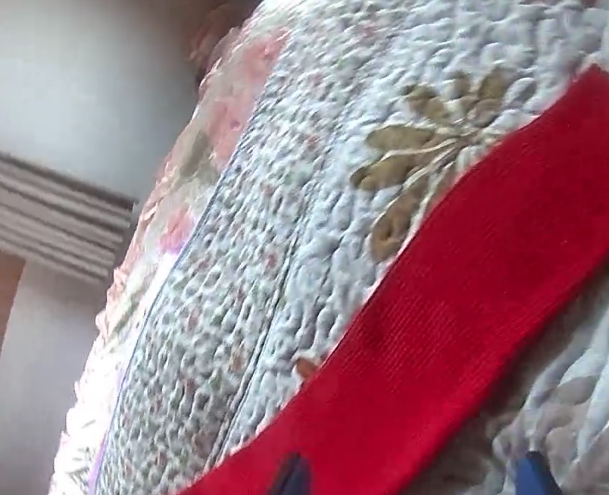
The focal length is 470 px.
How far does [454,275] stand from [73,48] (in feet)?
5.841

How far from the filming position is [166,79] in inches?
67.26

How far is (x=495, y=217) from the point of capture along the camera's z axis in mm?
215

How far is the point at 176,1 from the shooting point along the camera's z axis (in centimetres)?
161.4

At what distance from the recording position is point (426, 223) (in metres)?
0.240

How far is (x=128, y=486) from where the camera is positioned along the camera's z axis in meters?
0.461

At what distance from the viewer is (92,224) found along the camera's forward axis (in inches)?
65.85

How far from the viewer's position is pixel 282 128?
38.0 centimetres

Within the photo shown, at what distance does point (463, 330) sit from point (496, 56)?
156 millimetres

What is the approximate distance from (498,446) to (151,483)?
0.387 metres

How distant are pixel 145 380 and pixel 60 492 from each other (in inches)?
51.95

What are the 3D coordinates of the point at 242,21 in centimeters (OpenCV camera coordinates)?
(-26.2, -81.2, 151.6)

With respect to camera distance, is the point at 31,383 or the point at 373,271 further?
the point at 31,383

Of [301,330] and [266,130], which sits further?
[266,130]

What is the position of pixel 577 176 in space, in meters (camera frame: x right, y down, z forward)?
(0.125, -0.039, 0.190)

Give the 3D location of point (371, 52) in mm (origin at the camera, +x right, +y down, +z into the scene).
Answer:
(40, -140, 307)

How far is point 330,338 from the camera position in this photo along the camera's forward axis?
0.979 feet

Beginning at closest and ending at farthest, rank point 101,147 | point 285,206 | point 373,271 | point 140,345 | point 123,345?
point 373,271, point 285,206, point 140,345, point 123,345, point 101,147

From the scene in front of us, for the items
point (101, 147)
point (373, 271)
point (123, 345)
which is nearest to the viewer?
point (373, 271)

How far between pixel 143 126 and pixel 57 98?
382 mm

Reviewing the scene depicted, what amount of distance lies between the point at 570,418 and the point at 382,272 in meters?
0.137

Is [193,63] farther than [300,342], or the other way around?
[193,63]

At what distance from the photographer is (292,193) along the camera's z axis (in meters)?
0.351
